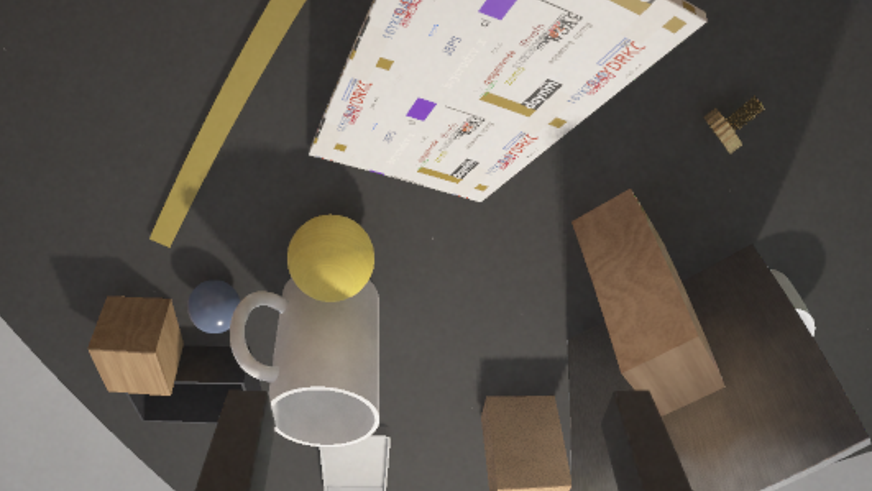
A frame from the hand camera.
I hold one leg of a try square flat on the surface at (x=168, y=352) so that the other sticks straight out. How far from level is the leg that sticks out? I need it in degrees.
about 0 degrees
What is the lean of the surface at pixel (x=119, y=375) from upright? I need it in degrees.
about 90 degrees
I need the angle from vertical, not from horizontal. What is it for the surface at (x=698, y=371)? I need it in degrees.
about 90 degrees
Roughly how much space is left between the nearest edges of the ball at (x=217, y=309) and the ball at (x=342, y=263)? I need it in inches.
about 2.3 inches
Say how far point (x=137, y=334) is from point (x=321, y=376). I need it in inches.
about 6.4 inches
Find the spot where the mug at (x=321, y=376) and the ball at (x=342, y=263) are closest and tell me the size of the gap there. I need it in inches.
about 0.2 inches
